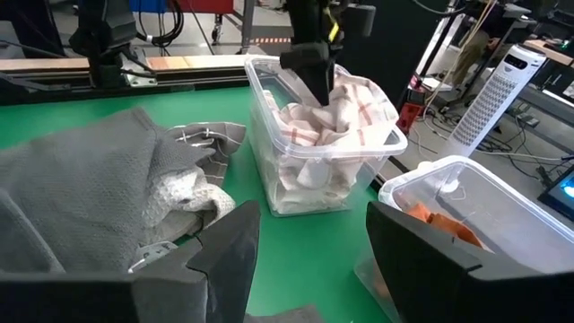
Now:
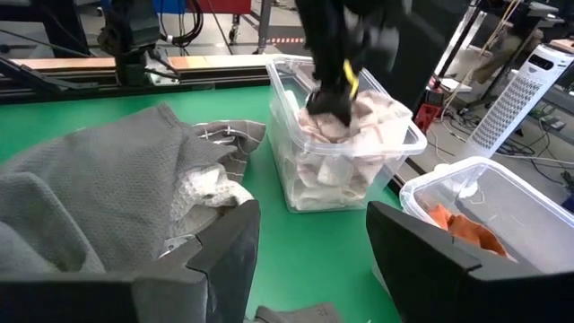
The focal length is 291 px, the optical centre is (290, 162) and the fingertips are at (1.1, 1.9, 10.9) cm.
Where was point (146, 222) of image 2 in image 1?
[116, 230]
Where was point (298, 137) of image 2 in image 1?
[278, 140]
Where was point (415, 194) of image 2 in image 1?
[395, 193]
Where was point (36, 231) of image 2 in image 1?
out of view
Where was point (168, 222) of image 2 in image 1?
[141, 230]
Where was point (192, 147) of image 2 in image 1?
[168, 151]
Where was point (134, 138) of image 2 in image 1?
[105, 143]
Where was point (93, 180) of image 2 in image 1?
[60, 188]
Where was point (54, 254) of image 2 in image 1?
[15, 268]
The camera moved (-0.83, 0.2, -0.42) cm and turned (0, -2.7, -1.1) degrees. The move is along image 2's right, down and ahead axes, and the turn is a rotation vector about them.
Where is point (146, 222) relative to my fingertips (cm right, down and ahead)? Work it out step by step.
Same point in image 1: (116, 230)
Lens distortion: small, but the point shifts too little to triangulate reliably
Depth ≈ 22.8 cm
Right of the camera = (x − centre x) × depth / focal length = (146 − 290) × 22.8 / 291 = -11.3 cm
Down from the camera = (y − centre y) × depth / focal length = (222 − 162) × 22.8 / 291 = 4.7 cm
From the fingertips = (right, down, depth) − fingertips = (-11.3, 4.7, 22.8) − (1.1, 1.9, 10.9) = (-12.4, 2.8, 11.9) cm
Between the fingers? no
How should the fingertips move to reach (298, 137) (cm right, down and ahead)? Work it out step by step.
Same point in image 1: (278, 140)
Lens distortion: small
Without the rotation = (278, 140) rotated by (0, 2.7, 1.1) degrees = (292, 140)
Parallax in x = 292 − 298 = -6 px, too small to triangulate
Depth ≈ 35.0 cm
Right of the camera = (x − centre x) × depth / focal length = (298 − 290) × 35.0 / 291 = 1.0 cm
Down from the camera = (y − centre y) × depth / focal length = (137 − 162) × 35.0 / 291 = -3.0 cm
From the fingertips = (right, down, depth) − fingertips = (1.0, -3.0, 35.0) − (1.1, 1.9, 10.9) = (-0.1, -4.9, 24.1) cm
Between the fingers? no
